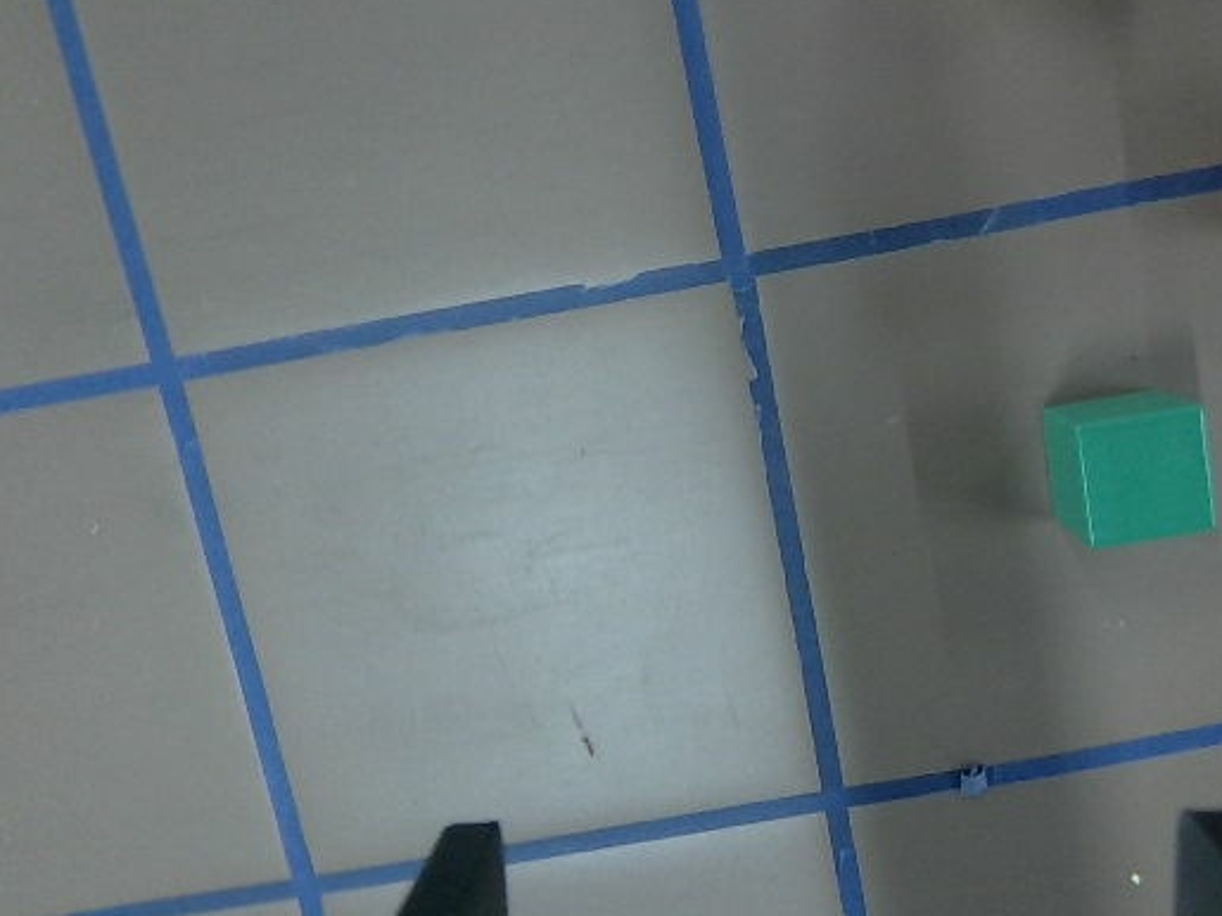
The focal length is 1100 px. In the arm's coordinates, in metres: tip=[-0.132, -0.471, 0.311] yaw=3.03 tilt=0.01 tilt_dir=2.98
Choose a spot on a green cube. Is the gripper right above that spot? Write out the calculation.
Green cube: at (1128, 459)
Going straight down, the gripper lands at: (772, 496)
Gap right in the picture ≈ 0.135 m
Gap up in the picture ≈ 0.020 m
Picture right, in the arm's axes = (cos(yaw), sin(yaw)) = (cos(3.03), sin(3.03)) = (-0.994, 0.111)
Picture up, in the arm's axes = (-sin(yaw), cos(yaw)) = (-0.111, -0.994)
Move = gap right · picture right + gap up · picture up = 0.135 · (-0.994, 0.111) + 0.020 · (-0.111, -0.994) = (-0.136, -0.005) m
Target = tip + move = (-0.132, -0.471) + (-0.136, -0.005) = (-0.268, -0.476) m
Distance to move = √((-0.136)² + (-0.005)²) = 0.136 m
Lined up (within 0.02 m)? 0.136 ≥ 0.02, so no
